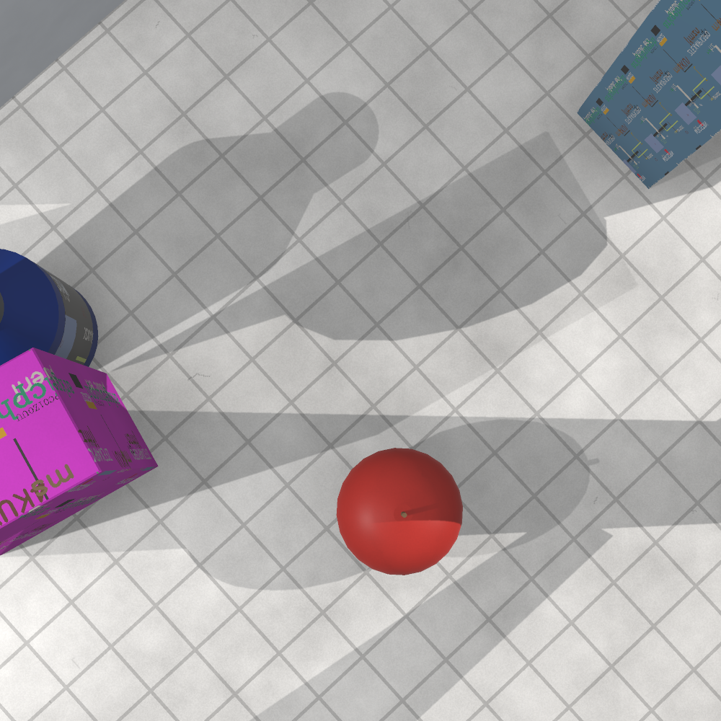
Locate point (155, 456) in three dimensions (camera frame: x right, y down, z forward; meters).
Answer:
(-0.116, 0.054, 0.660)

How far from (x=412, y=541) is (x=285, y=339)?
0.467ft

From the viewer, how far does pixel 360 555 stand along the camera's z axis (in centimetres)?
61.5

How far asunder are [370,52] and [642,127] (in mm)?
164

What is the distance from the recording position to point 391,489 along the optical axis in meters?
0.602

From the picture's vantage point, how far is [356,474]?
2.025 ft

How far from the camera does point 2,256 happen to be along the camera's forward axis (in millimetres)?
563

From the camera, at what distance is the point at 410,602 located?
658 mm

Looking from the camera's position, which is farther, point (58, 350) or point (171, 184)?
point (171, 184)

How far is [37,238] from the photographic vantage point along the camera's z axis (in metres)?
0.668

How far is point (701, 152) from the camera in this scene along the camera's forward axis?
68.3 cm

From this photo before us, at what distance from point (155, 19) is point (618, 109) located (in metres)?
0.270

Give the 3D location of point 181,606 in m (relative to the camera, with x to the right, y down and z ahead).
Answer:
(-0.100, 0.137, 0.654)

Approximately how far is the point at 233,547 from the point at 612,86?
32.4cm

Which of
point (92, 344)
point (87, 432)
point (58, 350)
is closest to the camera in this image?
point (87, 432)

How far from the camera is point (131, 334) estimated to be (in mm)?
665

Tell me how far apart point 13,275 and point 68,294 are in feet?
0.172

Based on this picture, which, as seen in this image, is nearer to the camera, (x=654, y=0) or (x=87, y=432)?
(x=87, y=432)

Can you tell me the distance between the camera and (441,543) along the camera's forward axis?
0.609 meters

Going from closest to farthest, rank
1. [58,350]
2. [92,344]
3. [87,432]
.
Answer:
[87,432], [58,350], [92,344]

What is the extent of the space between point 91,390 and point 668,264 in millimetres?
333

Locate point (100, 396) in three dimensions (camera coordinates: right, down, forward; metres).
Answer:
(-0.133, 0.018, 0.598)
